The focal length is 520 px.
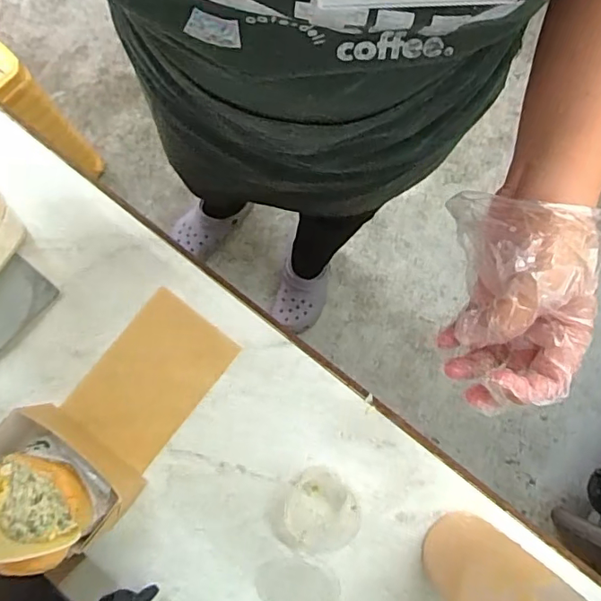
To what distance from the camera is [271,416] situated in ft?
1.539

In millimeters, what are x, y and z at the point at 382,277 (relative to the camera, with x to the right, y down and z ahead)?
(192, -54, 1205)

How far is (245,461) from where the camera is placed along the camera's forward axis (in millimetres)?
459

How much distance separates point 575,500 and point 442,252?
23.13 inches

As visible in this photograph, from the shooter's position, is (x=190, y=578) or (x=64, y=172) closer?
(x=190, y=578)

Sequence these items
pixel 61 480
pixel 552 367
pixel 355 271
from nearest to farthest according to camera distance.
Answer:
1. pixel 552 367
2. pixel 61 480
3. pixel 355 271

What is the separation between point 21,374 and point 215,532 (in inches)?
8.87

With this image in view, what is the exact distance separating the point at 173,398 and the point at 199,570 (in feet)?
0.480

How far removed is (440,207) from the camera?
1.209 meters

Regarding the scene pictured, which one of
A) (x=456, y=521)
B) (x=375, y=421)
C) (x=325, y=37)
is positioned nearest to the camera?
(x=325, y=37)

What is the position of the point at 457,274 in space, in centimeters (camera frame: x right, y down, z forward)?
(36.1, -6.1, 118.3)

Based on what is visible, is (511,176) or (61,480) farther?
(61,480)

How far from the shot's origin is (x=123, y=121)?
1.265 m

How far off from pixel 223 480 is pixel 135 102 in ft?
3.616

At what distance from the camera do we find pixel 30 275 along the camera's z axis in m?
0.486

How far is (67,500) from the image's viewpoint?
357 millimetres

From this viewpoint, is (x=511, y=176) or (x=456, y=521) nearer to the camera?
(x=511, y=176)

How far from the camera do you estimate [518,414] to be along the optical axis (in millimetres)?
1132

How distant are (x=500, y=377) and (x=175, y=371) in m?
0.297

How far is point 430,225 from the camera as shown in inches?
47.53

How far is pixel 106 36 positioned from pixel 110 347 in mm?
1118

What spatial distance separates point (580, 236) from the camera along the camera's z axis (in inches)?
10.51

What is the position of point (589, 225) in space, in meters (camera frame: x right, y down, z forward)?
(0.150, -0.039, 0.268)
